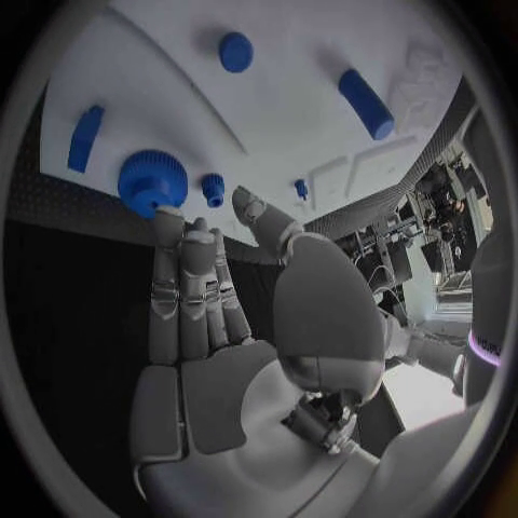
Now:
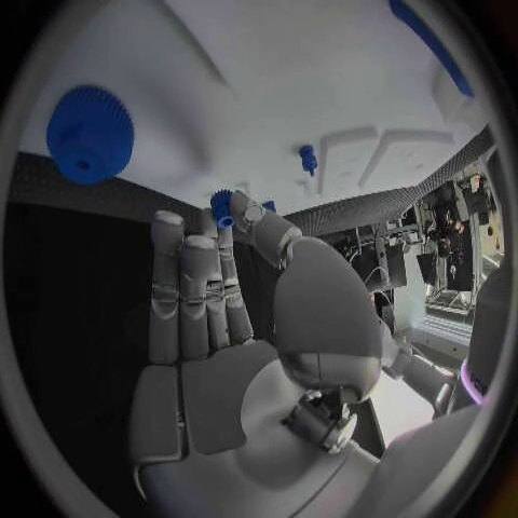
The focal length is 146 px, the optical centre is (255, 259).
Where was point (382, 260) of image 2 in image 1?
[385, 259]
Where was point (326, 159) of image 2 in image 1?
[314, 185]
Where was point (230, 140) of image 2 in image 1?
[247, 185]
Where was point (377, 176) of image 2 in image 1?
[359, 186]
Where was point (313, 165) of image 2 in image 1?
[305, 192]
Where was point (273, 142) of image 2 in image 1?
[275, 182]
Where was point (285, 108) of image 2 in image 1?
[282, 161]
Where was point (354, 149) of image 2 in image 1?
[333, 174]
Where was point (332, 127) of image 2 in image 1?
[315, 165]
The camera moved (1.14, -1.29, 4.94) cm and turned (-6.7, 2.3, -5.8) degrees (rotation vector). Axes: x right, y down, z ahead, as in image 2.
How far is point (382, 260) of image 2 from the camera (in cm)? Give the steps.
Same point in image 1: (385, 259)
Lens distortion: too large to triangulate
Depth by eye ≈ 92.3 cm
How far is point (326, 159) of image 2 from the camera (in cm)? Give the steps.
Same point in image 1: (314, 185)
Lens distortion: too large to triangulate
Depth by eye ≈ 11.4 cm
